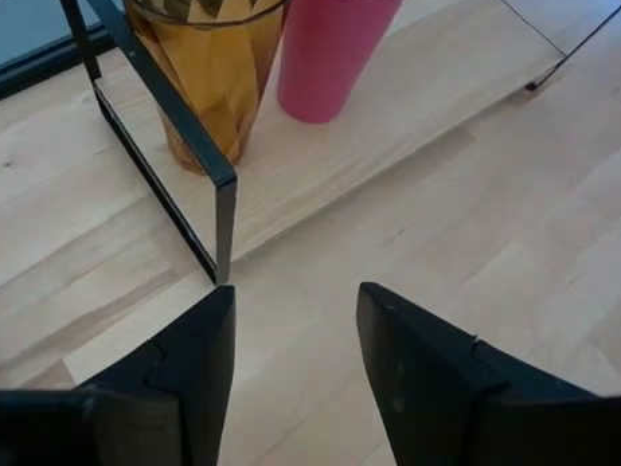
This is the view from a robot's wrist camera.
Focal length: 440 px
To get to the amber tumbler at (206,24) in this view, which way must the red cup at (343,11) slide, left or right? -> left
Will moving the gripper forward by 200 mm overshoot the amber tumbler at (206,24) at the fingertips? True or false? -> True
